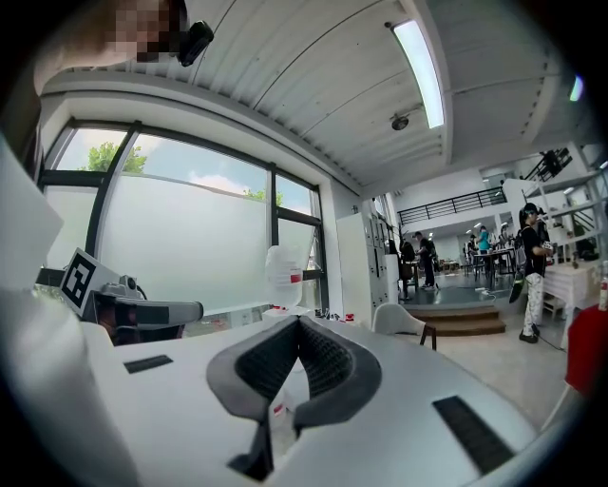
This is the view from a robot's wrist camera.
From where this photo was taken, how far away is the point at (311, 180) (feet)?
7.3

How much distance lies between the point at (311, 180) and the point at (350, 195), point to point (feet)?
3.0

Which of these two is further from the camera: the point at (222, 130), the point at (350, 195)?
point at (350, 195)

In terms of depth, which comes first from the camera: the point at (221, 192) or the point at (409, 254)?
point at (221, 192)

